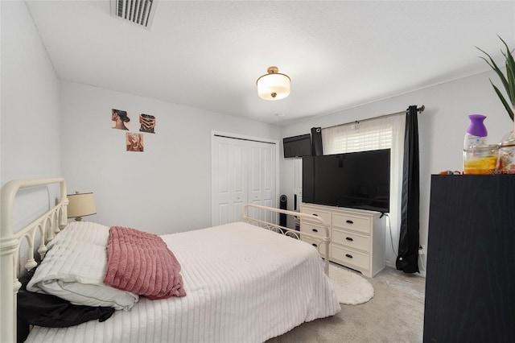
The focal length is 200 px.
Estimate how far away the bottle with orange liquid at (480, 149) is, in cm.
83.7
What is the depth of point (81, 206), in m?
2.016
